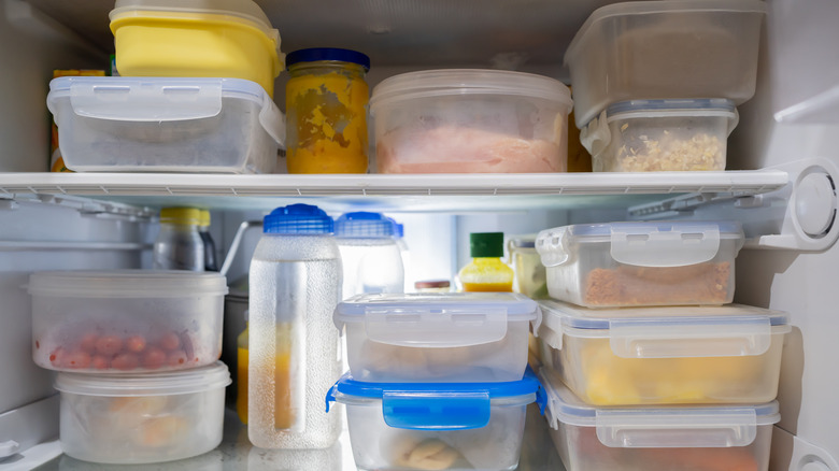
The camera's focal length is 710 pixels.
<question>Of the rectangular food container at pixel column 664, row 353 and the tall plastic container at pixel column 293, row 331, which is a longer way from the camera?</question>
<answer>The tall plastic container.</answer>
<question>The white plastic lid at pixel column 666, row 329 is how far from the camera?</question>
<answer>58.3 centimeters.</answer>
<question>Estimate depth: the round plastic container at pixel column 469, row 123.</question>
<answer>63.7 centimeters.</answer>
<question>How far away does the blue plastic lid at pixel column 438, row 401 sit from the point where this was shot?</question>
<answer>59.2 centimeters.</answer>
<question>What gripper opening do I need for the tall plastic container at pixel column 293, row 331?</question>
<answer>8.4 centimeters.</answer>
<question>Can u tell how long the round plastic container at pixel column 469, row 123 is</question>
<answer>17.1 centimeters.</answer>
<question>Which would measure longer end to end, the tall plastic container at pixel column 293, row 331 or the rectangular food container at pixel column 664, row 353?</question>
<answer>The tall plastic container.</answer>
